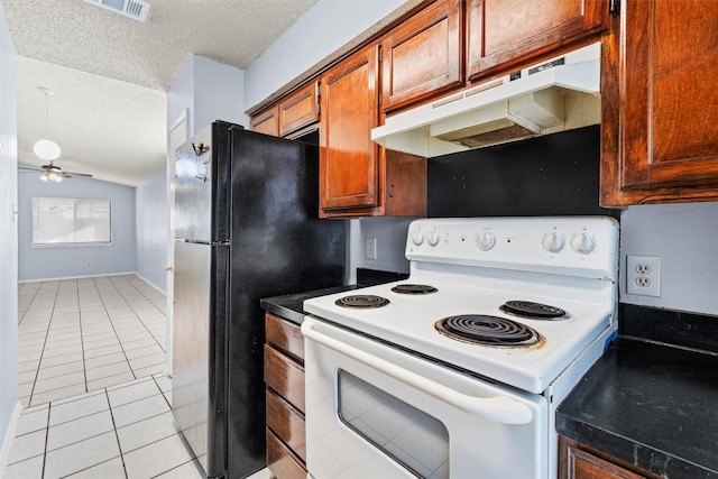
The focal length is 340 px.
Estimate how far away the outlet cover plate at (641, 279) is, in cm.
103.8
